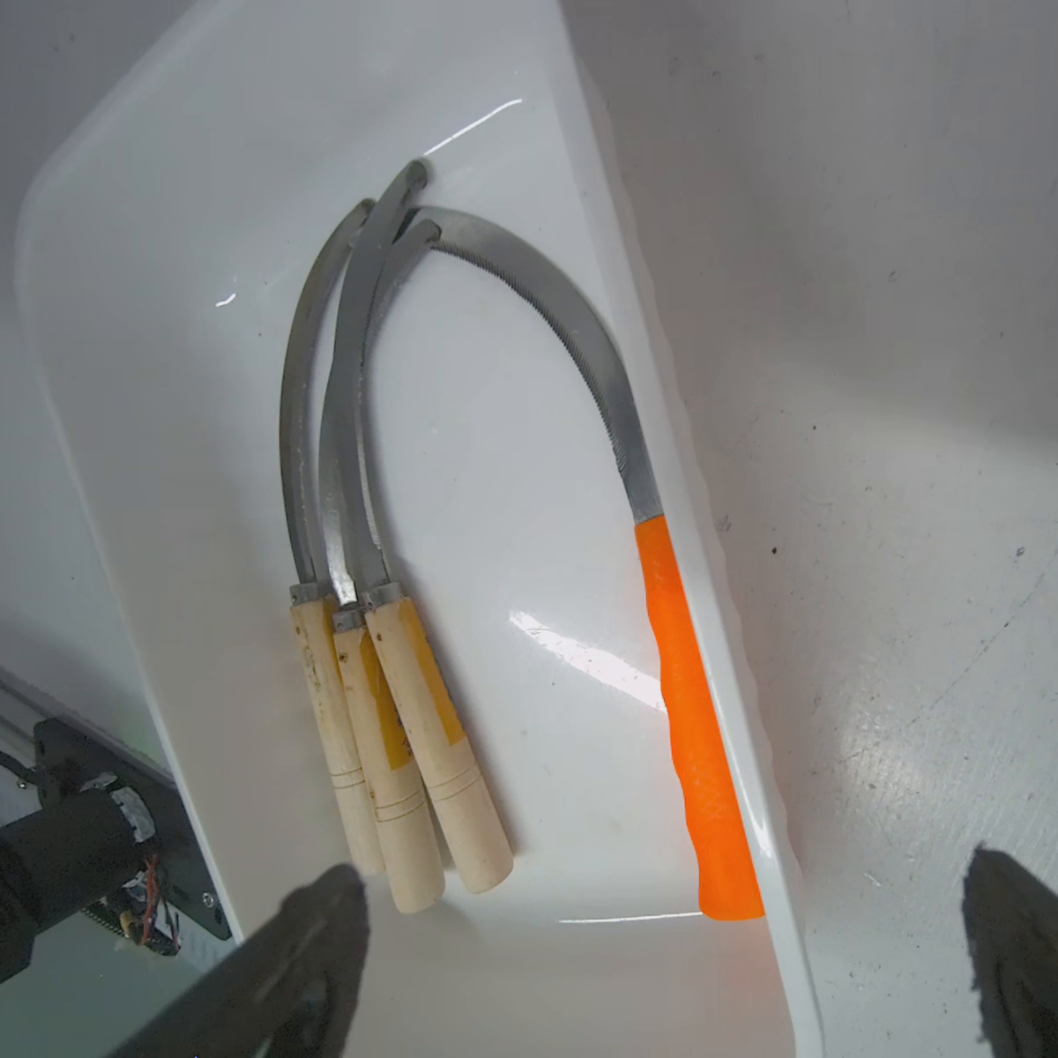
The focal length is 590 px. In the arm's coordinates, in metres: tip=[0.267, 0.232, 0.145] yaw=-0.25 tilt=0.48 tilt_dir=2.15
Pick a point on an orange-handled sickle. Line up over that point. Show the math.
Orange-handled sickle: at (457, 233)
Going straight down, the gripper lands at: (748, 646)
Error right in the image ≈ -0.108 m
Error up in the image ≈ 0.137 m
Image right, in the arm's axes = (cos(yaw), sin(yaw)) = (cos(-0.25), sin(-0.25)) = (0.969, -0.247)
Image up, in the arm's axes = (-sin(yaw), cos(yaw)) = (0.247, 0.969)
Move = error right × image right + error up × image up = -0.108 × (0.969, -0.247) + 0.137 × (0.247, 0.969) = (-0.071, 0.159) m
Goal = tip + move = (0.267, 0.232) + (-0.071, 0.159) = (0.196, 0.391) m
Length of the move = √((-0.071)² + 0.159²) = 0.174 m
Lined up to begin with (within 0.02 m)? 0.174 ≥ 0.02, so no
